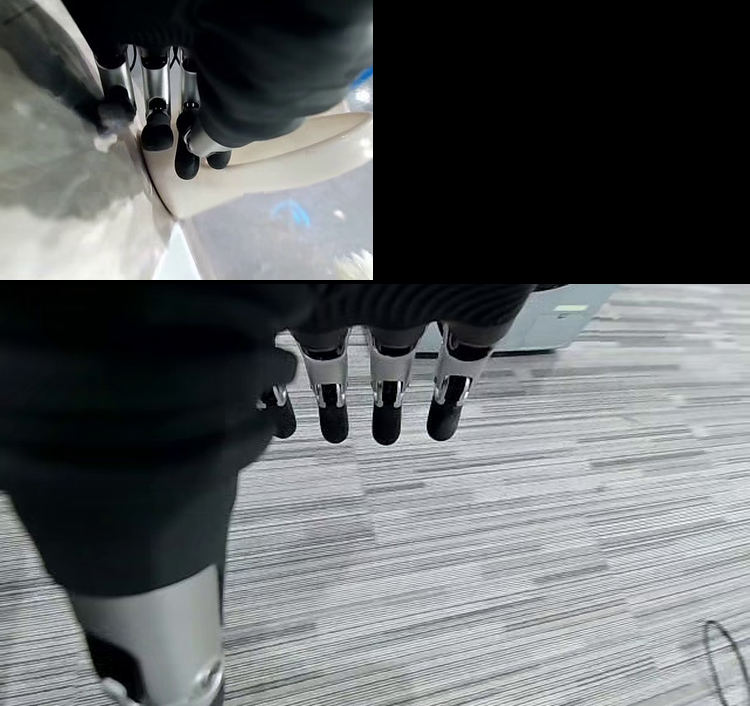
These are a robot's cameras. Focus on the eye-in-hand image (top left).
Prompt: From where the camera is, is point [72, 80] the more distant one compared to point [327, 119]? Format: JSON
Response: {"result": false}

Prompt: Which is farther from the spot the photo was taken from, point [11, 198] or point [70, 61]? Format: JSON
Response: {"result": "point [70, 61]"}

Prompt: What's farther from the viewpoint: point [185, 170] or point [61, 201]? Format: JSON
Response: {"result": "point [185, 170]"}

